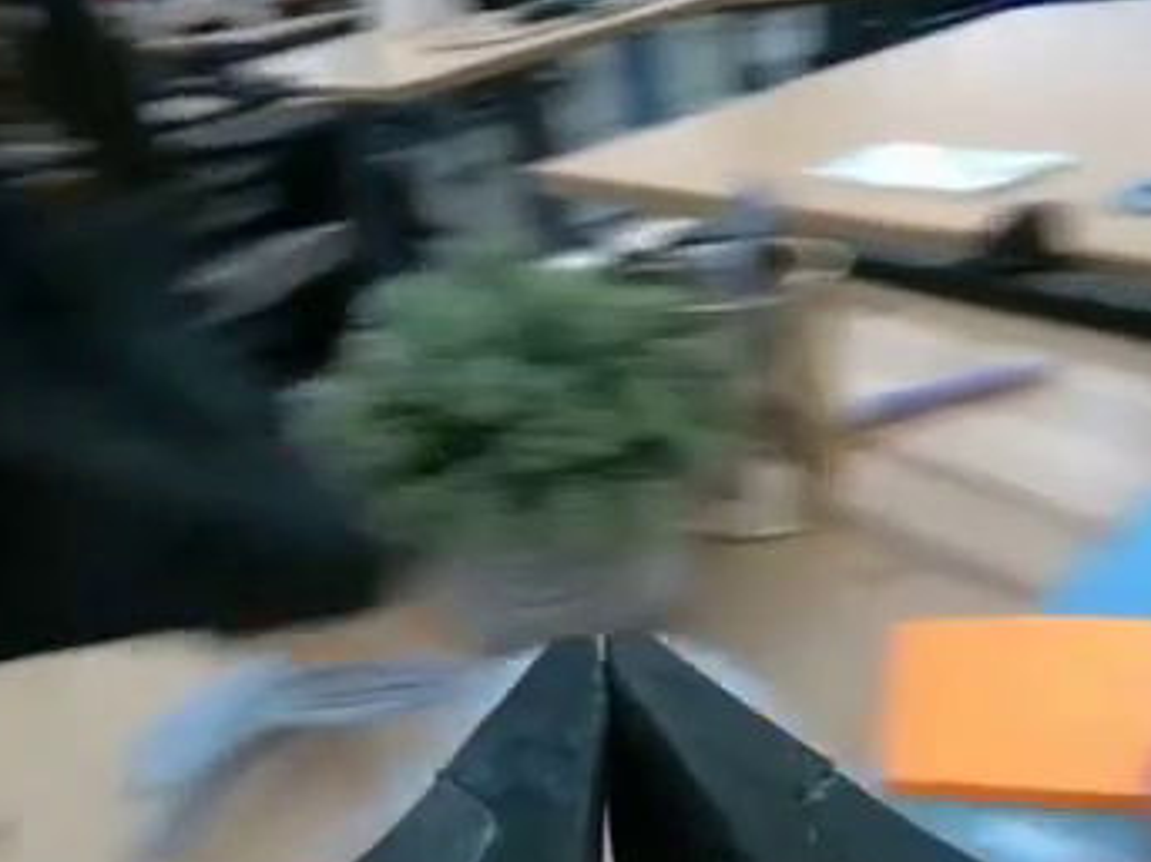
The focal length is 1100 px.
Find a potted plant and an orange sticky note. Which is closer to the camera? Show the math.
Potted plant: pixel (518, 414), depth ≈ 33.7 cm
Orange sticky note: pixel (1031, 716), depth ≈ 30.5 cm
Comparison: 30.5 < 33.7
Closer: orange sticky note
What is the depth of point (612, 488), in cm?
34.4
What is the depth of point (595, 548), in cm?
35.3
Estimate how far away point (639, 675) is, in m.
0.092
